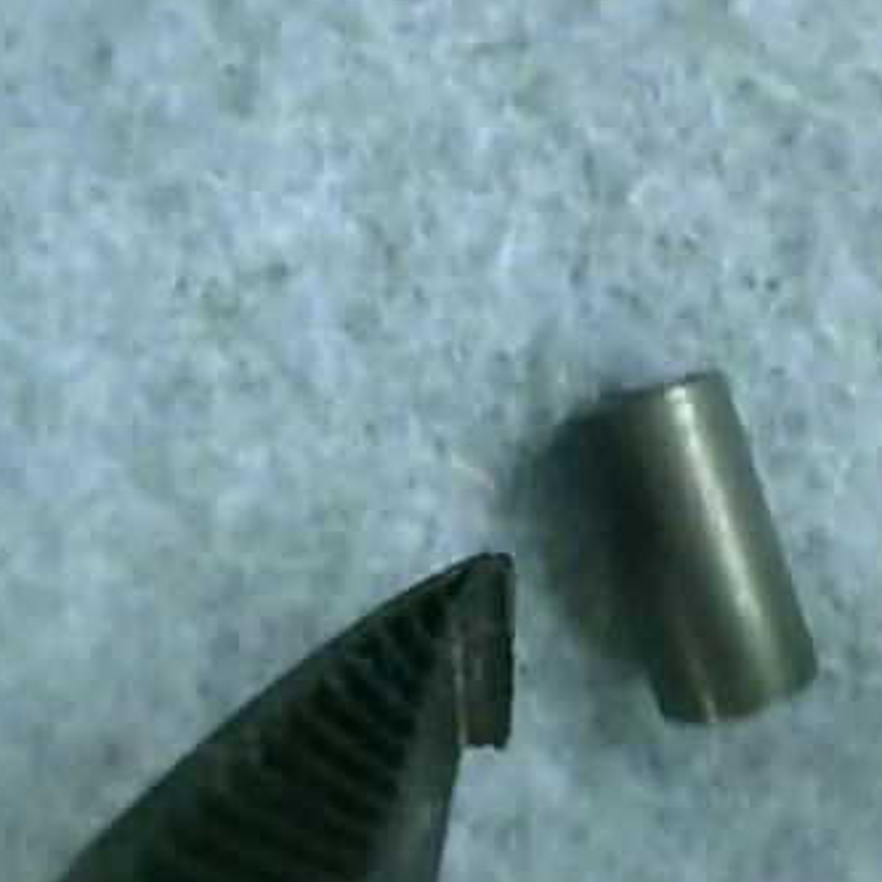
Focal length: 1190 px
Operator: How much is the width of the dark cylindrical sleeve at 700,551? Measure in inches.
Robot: 0.6 in
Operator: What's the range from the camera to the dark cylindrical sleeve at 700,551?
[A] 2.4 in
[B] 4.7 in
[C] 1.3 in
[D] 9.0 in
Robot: [B] 4.7 in
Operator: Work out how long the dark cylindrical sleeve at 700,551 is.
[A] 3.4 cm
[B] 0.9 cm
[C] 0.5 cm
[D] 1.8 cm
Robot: [A] 3.4 cm
